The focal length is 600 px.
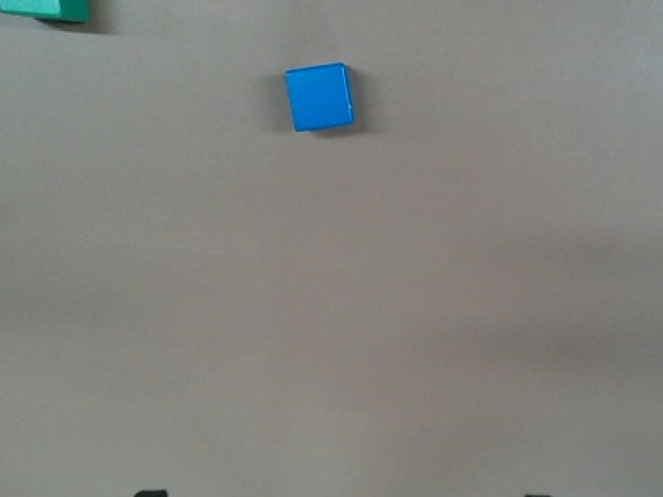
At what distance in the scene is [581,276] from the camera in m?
0.587

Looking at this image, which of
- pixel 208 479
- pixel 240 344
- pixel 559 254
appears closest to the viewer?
pixel 559 254

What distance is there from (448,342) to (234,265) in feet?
0.760

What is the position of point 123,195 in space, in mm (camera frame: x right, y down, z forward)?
(-195, -49, 593)

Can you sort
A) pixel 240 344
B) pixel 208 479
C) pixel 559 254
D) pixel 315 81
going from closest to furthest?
pixel 315 81
pixel 559 254
pixel 240 344
pixel 208 479

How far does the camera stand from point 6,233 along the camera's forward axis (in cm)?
60.9

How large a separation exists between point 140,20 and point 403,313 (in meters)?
0.359

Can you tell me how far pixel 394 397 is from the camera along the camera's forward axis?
2.081 feet

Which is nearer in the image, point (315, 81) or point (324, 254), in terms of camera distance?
point (315, 81)

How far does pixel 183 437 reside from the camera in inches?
26.06

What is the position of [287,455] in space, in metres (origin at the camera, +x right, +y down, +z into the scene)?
(-0.049, 0.232, 0.661)

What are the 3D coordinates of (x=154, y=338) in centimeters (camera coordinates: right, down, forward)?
(-18.1, 9.3, 63.1)

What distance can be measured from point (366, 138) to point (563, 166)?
0.189 m

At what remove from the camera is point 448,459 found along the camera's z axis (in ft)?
2.137

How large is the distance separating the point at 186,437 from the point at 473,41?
501mm

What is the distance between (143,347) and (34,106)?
24.8 cm

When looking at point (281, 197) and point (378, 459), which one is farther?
point (378, 459)

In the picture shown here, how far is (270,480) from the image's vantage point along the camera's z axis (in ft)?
2.203

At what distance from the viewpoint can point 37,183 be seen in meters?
0.594

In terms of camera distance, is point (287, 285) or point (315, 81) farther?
point (287, 285)

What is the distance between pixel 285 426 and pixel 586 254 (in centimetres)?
36.6

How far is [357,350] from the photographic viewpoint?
2.041 feet

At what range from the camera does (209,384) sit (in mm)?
642
